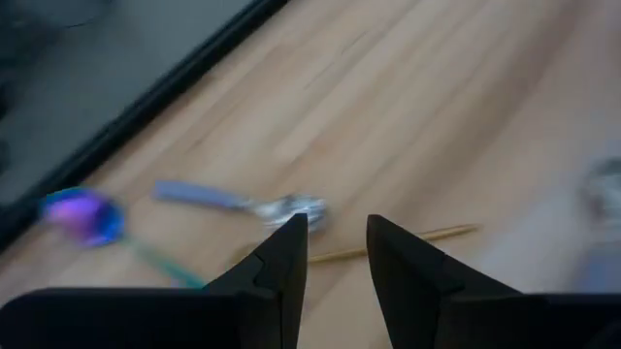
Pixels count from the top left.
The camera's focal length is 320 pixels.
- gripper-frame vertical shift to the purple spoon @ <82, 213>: 61 mm down.
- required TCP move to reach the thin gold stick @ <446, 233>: 84 mm to the right, then 56 mm down, then 97 mm forward.
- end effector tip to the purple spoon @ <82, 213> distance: 249 mm.
